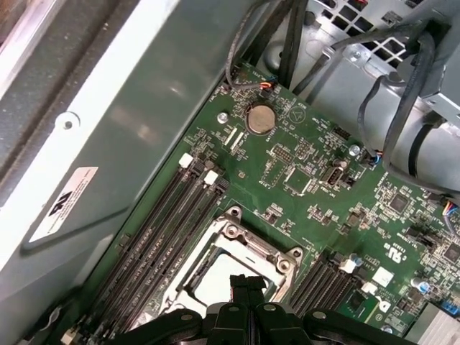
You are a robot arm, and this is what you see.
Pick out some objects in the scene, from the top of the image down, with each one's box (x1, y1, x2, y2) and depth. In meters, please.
- black cable: [243, 0, 293, 65], 0.222 m
- black cable: [225, 0, 272, 90], 0.169 m
- black cable: [278, 0, 300, 87], 0.216 m
- black cable: [280, 0, 308, 88], 0.210 m
- black cable: [293, 24, 418, 96], 0.170 m
- black cable: [382, 33, 460, 198], 0.139 m
- green motherboard: [58, 83, 460, 336], 0.211 m
- black cable: [408, 111, 446, 177], 0.217 m
- black memory slot: [95, 173, 198, 323], 0.210 m
- black memory slot: [101, 179, 199, 323], 0.209 m
- black memory slot: [105, 184, 207, 334], 0.207 m
- black cable: [443, 215, 460, 239], 0.199 m

